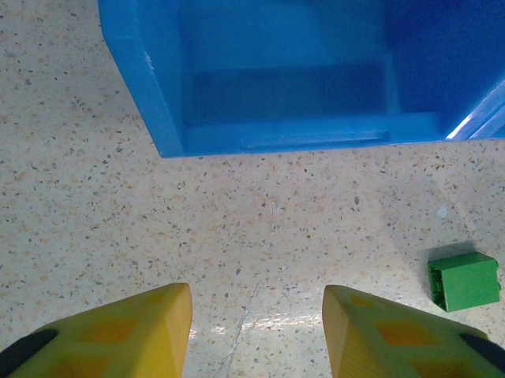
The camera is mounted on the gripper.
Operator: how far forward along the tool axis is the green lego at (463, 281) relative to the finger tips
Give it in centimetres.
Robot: 9.0
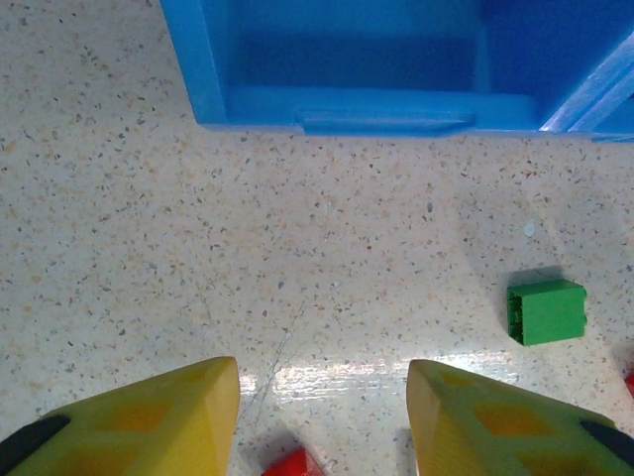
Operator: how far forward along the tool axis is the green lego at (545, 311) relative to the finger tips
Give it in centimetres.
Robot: 11.1
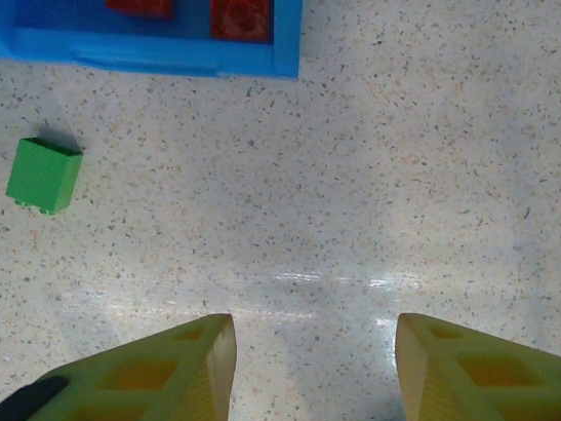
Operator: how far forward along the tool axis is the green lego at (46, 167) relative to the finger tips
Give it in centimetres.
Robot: 15.5
